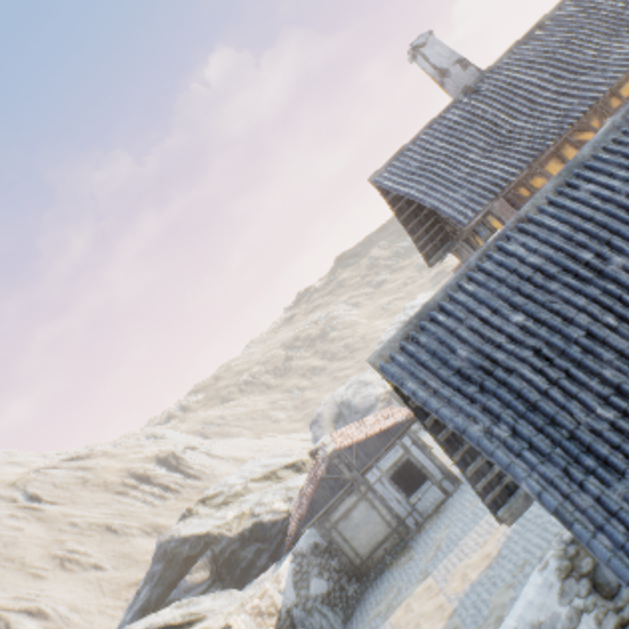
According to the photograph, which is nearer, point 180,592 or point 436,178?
point 436,178

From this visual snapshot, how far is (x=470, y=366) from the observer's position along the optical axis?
26.7 feet

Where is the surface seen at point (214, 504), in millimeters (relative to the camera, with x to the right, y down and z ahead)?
(-6788, 11696, 44195)

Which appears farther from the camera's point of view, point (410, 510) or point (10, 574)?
point (10, 574)

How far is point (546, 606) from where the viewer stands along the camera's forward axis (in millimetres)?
9442

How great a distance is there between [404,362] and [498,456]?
1.63 metres

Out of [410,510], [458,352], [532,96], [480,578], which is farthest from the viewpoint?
[410,510]

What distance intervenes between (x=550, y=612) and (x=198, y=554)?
3412 centimetres

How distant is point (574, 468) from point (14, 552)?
67.0 m

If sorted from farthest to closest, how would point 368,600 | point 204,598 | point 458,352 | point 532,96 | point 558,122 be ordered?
1. point 204,598
2. point 368,600
3. point 532,96
4. point 558,122
5. point 458,352

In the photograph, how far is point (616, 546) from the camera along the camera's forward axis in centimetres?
647

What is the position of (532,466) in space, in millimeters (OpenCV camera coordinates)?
(2134, 1410, 7187)

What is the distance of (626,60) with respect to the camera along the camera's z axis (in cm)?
1741

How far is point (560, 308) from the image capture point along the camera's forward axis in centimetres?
802

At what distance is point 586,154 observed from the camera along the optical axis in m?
9.01

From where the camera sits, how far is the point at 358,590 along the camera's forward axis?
1126 inches

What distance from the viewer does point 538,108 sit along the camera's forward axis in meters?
18.0

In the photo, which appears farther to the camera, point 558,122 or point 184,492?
point 184,492

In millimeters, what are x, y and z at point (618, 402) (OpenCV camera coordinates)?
(3012, 769, 7175)

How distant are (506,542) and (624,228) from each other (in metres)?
14.9

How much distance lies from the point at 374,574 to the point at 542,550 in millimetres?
11229

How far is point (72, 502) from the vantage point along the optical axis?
70536 millimetres

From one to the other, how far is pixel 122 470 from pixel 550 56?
6749cm
